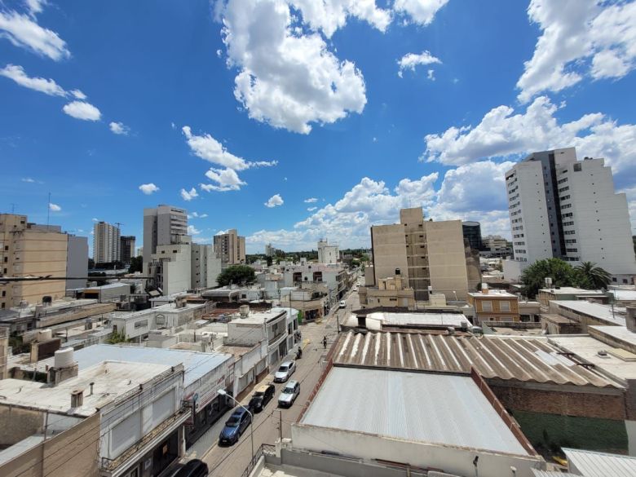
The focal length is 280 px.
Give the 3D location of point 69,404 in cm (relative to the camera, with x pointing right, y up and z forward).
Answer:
(-976, -654, 1084)

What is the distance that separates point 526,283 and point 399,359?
44613 mm

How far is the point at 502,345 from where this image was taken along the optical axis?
17.2 m

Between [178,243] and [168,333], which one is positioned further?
[178,243]

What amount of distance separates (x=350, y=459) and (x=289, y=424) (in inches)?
444

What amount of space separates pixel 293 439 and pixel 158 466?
31.5 feet

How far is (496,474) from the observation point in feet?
23.7

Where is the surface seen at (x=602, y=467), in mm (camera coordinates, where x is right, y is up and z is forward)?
(7431, -5991, 7211)

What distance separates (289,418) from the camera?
58.7 ft

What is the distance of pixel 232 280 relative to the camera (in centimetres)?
6525

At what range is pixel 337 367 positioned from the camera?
13.3m

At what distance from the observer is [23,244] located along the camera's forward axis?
147 feet

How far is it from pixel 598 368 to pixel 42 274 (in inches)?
2758

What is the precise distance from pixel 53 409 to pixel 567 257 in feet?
300

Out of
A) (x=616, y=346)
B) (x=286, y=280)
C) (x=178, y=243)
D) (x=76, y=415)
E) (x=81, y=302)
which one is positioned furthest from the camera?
(x=178, y=243)

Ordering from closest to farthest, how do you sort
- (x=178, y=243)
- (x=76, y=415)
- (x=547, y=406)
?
(x=76, y=415), (x=547, y=406), (x=178, y=243)

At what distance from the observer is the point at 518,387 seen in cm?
1302

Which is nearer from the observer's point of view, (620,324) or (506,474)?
(506,474)

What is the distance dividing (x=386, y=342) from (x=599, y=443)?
10.1 metres

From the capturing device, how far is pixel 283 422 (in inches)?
690

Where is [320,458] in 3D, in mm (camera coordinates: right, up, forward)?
(85, -6561, 8219)

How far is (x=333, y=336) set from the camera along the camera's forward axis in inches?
1432

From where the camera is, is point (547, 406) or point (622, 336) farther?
point (622, 336)
